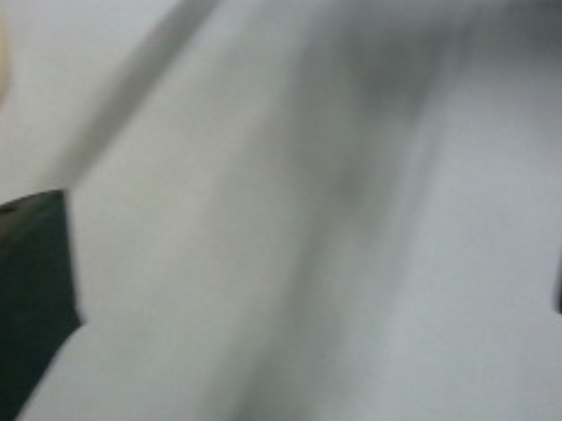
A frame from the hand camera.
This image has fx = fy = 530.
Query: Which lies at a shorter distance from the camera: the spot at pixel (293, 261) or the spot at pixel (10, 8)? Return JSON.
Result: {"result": "spot at pixel (293, 261)"}
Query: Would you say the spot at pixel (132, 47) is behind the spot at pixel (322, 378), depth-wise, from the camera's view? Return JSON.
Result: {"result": true}
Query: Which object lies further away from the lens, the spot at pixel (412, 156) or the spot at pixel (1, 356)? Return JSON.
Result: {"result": "spot at pixel (412, 156)"}
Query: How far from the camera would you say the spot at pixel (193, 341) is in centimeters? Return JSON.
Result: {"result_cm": 17}
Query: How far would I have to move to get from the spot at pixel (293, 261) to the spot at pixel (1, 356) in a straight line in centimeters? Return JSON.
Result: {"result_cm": 13}
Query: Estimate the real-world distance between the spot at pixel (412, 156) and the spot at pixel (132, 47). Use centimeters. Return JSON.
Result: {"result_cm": 13}
